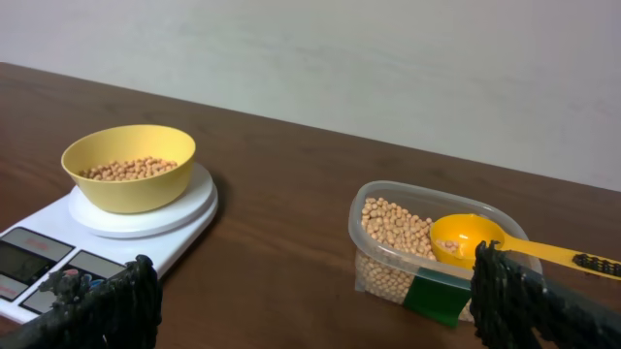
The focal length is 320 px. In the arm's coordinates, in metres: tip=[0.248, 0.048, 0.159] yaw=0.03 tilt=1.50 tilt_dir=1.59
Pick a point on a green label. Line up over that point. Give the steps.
Green label: at (439, 292)
Spot straight below the gripper: below the image
Offset right in the image: about 0.122 m
Offset up in the image: about 0.113 m
Image right, in the arm's axes = (cos(yaw), sin(yaw)) = (cos(0.03), sin(0.03)) = (1.000, 0.030)
Image up, in the arm's axes = (-sin(yaw), cos(yaw)) = (-0.030, 1.000)
Move = offset right * image right + offset up * image up = 0.122 * (1.000, 0.030) + 0.113 * (-0.030, 1.000) = (0.119, 0.117) m
Target = tip + move = (0.248, 0.048) + (0.119, 0.117) = (0.367, 0.165) m
Length of the move = sqrt(0.119^2 + 0.117^2) = 0.167 m
Lined up to begin with (within 0.02 m)? 0.167 >= 0.02, so no
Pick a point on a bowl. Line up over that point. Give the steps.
Bowl: at (126, 143)
Spot straight below the gripper: below the image
Offset right in the image: about -0.194 m
Offset up in the image: about 0.252 m
Image right, in the arm's axes = (cos(yaw), sin(yaw)) = (cos(0.03), sin(0.03)) = (1.000, 0.030)
Image up, in the arm's axes = (-sin(yaw), cos(yaw)) = (-0.030, 1.000)
Move = offset right * image right + offset up * image up = -0.194 * (1.000, 0.030) + 0.252 * (-0.030, 1.000) = (-0.202, 0.246) m
Target = tip + move = (0.248, 0.048) + (-0.202, 0.246) = (0.046, 0.294) m
Length of the move = sqrt((-0.202)^2 + 0.246^2) = 0.318 m
Lined up to begin with (within 0.02 m)? 0.318 >= 0.02, so no
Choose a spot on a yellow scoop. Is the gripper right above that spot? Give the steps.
Yellow scoop: at (467, 229)
Spot straight below the gripper: below the image
Offset right in the image: about 0.174 m
Offset up in the image: about 0.185 m
Image right, in the arm's axes = (cos(yaw), sin(yaw)) = (cos(0.03), sin(0.03)) = (1.000, 0.030)
Image up, in the arm's axes = (-sin(yaw), cos(yaw)) = (-0.030, 1.000)
Move = offset right * image right + offset up * image up = 0.174 * (1.000, 0.030) + 0.185 * (-0.030, 1.000) = (0.168, 0.190) m
Target = tip + move = (0.248, 0.048) + (0.168, 0.190) = (0.416, 0.238) m
Length of the move = sqrt(0.168^2 + 0.190^2) = 0.254 m
Lined up (within 0.02 m)? 0.254 >= 0.02, so no
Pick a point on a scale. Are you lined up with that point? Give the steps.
Scale: at (74, 237)
Spot straight below the gripper: below the image
Offset right in the image: about -0.198 m
Offset up in the image: about 0.151 m
Image right, in the arm's axes = (cos(yaw), sin(yaw)) = (cos(0.03), sin(0.03)) = (1.000, 0.030)
Image up, in the arm's axes = (-sin(yaw), cos(yaw)) = (-0.030, 1.000)
Move = offset right * image right + offset up * image up = -0.198 * (1.000, 0.030) + 0.151 * (-0.030, 1.000) = (-0.203, 0.145) m
Target = tip + move = (0.248, 0.048) + (-0.203, 0.145) = (0.045, 0.193) m
Length of the move = sqrt((-0.203)^2 + 0.145^2) = 0.249 m
Lined up (within 0.02 m)? 0.249 >= 0.02, so no
